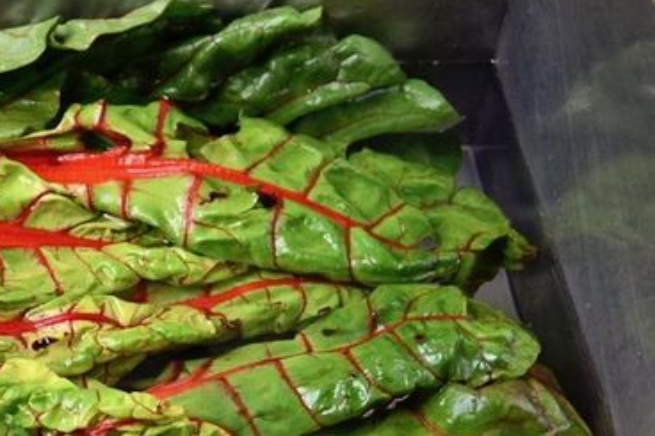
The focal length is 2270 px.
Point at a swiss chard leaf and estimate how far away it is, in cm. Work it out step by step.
Pixel: (351, 362)
Opposite edges: (153, 394), (527, 330)
Size in pixels = sqrt((527 - 153)^2 + (394 - 330)^2) = 379 px
Real size ≈ 12.9 cm
Distance from the camera = focal length * real size / size in pixels = 2270 * 12.9 / 379 = 77.3 cm
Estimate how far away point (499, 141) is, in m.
0.902
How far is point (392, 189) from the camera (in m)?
0.824
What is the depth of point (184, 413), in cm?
76.5
